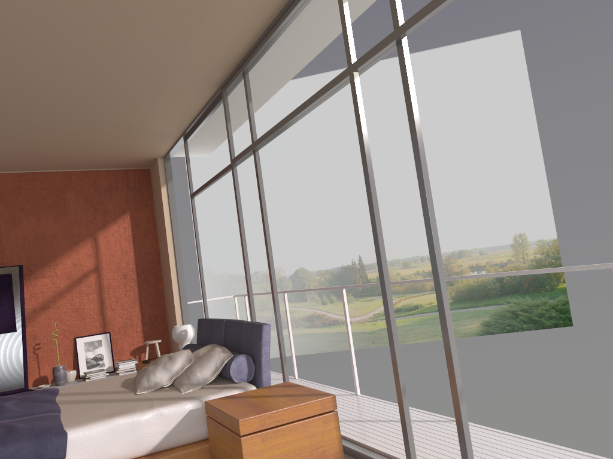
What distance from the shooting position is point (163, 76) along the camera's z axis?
4742 mm

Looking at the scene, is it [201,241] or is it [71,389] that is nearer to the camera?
[71,389]

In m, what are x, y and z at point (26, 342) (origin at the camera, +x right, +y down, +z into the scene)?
(-3.68, 1.48, 6.97)

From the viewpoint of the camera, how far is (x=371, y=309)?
23.5 metres

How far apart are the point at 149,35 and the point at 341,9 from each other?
5.23 ft

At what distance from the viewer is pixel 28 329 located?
700 centimetres

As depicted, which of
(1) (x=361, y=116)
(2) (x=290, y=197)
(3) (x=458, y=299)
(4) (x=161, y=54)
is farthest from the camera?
(2) (x=290, y=197)

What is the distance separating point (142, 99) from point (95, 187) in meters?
2.87

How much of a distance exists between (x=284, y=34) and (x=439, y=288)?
2589 millimetres

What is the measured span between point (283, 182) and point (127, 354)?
1773 centimetres

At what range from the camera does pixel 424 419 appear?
386 cm

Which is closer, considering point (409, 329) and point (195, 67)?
point (195, 67)

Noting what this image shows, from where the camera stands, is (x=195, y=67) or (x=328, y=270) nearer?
(x=195, y=67)

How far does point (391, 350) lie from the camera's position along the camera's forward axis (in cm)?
301

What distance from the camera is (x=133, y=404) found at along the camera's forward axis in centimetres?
338

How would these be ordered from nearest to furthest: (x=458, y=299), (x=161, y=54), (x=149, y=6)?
1. (x=149, y=6)
2. (x=161, y=54)
3. (x=458, y=299)

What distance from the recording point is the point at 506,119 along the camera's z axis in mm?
22659

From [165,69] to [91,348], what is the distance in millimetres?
4385

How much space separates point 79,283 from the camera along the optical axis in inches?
290

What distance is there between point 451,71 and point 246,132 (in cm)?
967

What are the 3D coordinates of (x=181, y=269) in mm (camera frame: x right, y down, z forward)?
(-1741, 555, 7403)

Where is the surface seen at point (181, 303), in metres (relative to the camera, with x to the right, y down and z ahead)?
(-1.72, 1.02, 7.34)

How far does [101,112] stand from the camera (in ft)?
17.8
